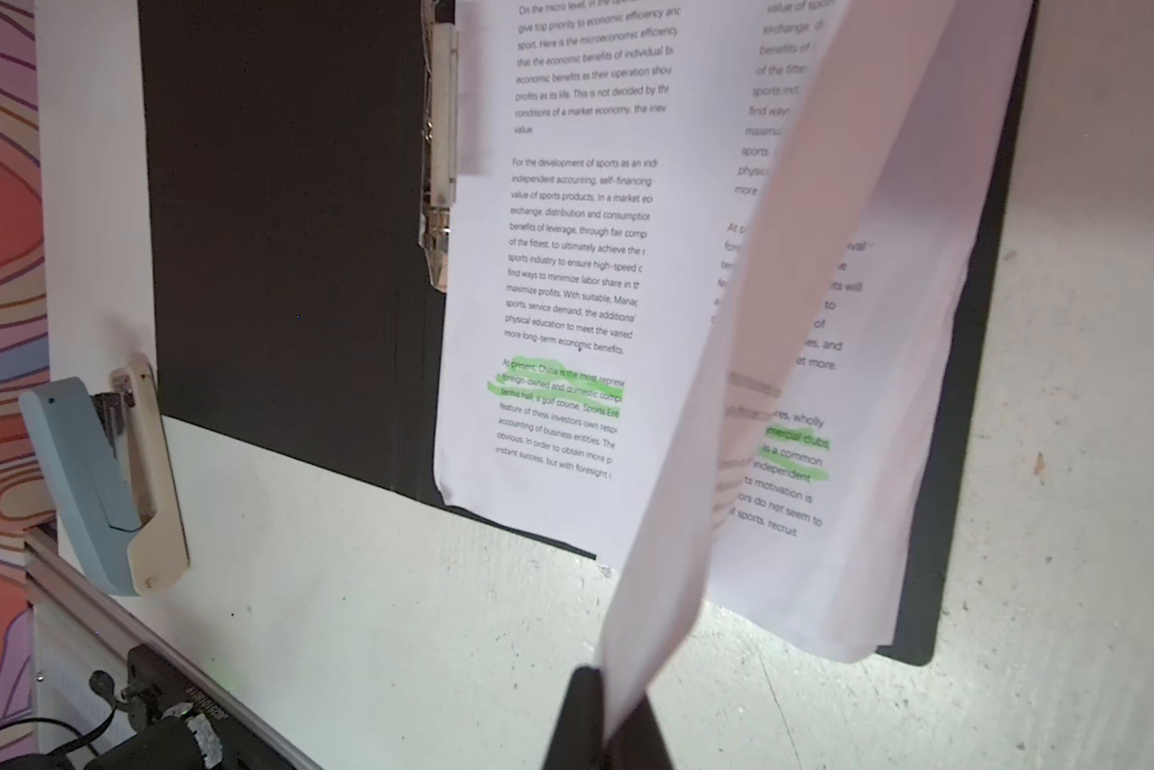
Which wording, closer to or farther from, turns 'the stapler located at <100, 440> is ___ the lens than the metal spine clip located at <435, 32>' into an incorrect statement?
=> Closer to
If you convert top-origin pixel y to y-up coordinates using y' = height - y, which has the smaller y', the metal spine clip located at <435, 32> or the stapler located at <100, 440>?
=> The stapler
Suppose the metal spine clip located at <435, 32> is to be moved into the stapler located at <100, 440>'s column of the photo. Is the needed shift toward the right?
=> No
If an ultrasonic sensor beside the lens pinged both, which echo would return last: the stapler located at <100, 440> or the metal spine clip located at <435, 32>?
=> The stapler
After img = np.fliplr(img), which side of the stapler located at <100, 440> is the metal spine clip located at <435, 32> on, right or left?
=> Left
